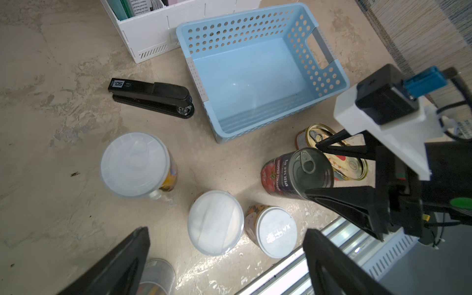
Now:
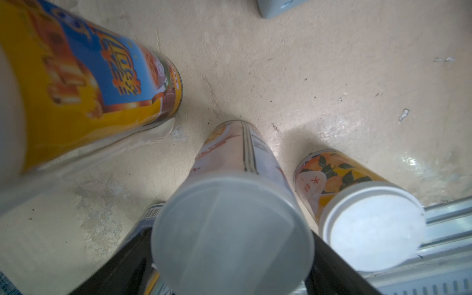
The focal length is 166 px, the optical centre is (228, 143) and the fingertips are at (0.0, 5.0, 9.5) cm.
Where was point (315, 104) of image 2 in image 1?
[246, 179]
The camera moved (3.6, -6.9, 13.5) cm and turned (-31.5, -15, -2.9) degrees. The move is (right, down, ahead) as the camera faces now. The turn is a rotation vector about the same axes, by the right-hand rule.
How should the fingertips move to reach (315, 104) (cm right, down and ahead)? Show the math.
Same point in image 1: (246, 179)
Lens distortion: small
Corrected for the turn = (246, 179) rotated by (31.5, 15, 2.9) degrees = (295, 86)
Shift in x = 295 - 315 = -20 px
Pixels from centre = 295 - 228 = 67 px
Depth = (focal length · move right - pixels from centre · move ahead) / shift = (166 · 3.6 - 67 · 13.5) / (-20) = (597.6 - 904.5) / (-20) = -306.9 / (-20) = 15.3 cm
Right of the camera ≈ 8.0 cm
Down from the camera ≈ -3.4 cm
Offset = (right, down, depth) - fingertips = (8.0, -3.4, 15.3) - (0.0, 5.0, 9.5) = (8.0, -8.4, 5.8) cm
Between the fingers? no
